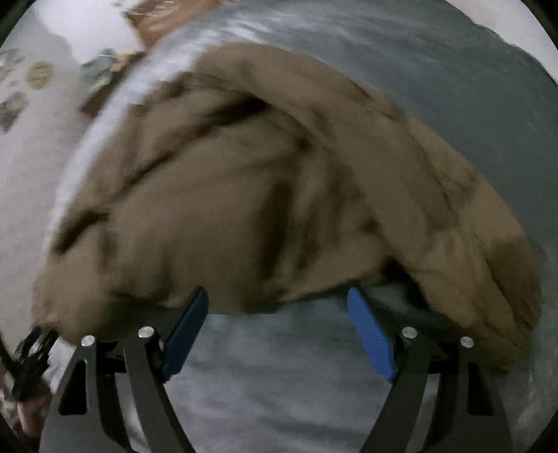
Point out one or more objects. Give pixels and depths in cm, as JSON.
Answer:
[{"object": "grey cover", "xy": [276, 379], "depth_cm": 16.1}]

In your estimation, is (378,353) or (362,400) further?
(362,400)

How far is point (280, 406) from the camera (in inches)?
5.92

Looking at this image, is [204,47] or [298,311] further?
[204,47]

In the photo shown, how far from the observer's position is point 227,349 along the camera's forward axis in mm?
183

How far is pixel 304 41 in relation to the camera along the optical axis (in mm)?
357

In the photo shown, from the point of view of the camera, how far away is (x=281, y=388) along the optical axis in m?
0.156

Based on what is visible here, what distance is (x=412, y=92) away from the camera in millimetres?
221

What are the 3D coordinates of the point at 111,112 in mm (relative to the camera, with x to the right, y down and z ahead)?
(-714, -494, 656)

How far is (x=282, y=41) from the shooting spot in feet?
1.274

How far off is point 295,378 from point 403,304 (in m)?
0.108

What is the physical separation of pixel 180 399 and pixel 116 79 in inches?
75.72

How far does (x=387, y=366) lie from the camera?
0.066m

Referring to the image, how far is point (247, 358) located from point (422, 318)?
15.5 cm

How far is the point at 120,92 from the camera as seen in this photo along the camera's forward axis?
76.1 centimetres

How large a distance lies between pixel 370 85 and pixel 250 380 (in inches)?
14.97

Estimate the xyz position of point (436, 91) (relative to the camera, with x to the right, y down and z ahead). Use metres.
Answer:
(0.221, -0.189, 0.208)

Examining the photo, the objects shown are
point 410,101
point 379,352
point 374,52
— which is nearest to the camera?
point 379,352
